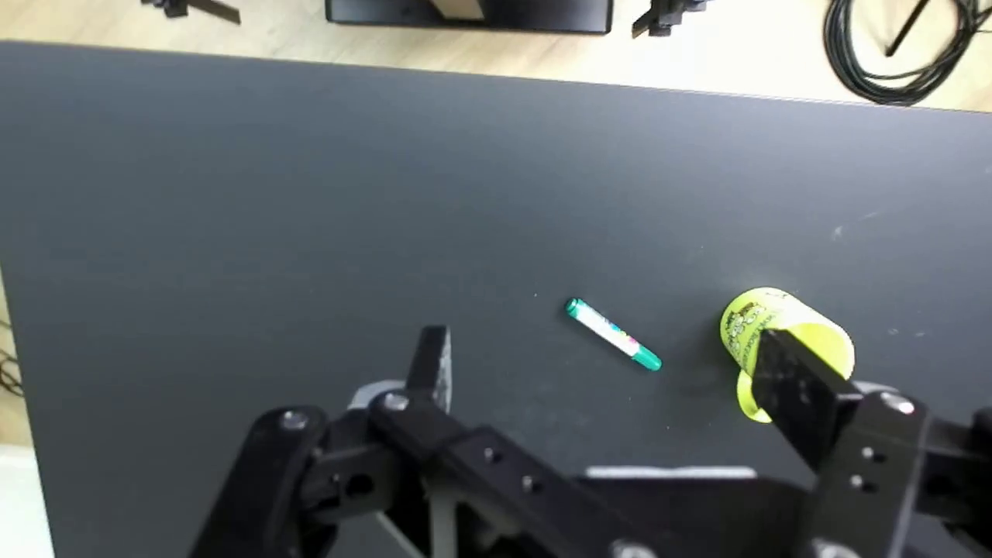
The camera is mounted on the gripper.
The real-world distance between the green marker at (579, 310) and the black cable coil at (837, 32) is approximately 43 inches.
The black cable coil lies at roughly 48 inches from the camera.
